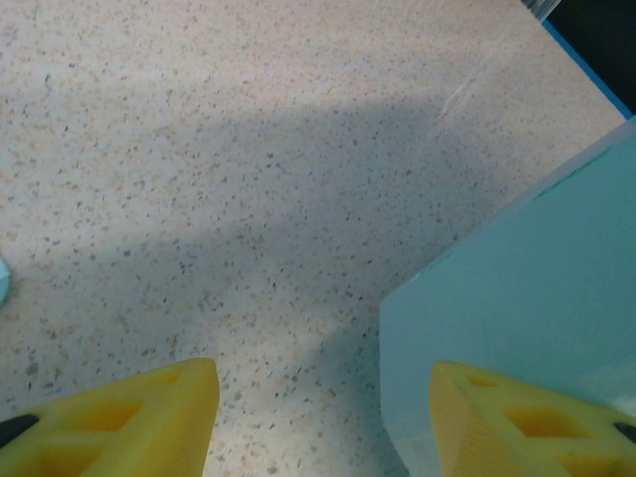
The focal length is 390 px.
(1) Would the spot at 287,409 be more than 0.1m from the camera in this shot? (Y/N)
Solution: Y
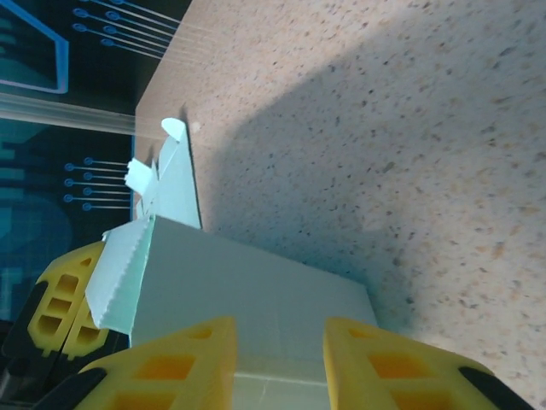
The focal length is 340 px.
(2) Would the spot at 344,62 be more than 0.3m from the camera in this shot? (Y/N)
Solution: N
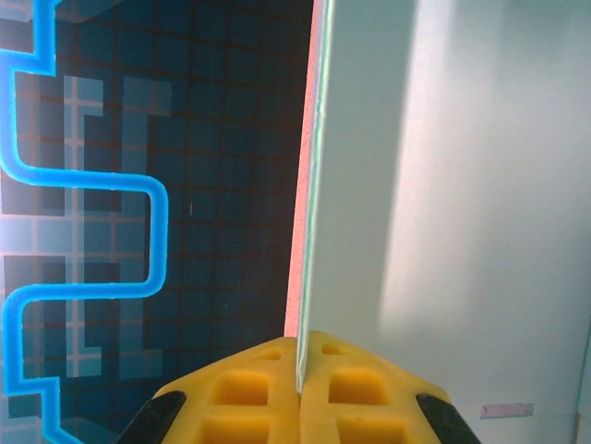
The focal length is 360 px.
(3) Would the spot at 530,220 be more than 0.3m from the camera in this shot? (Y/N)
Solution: N
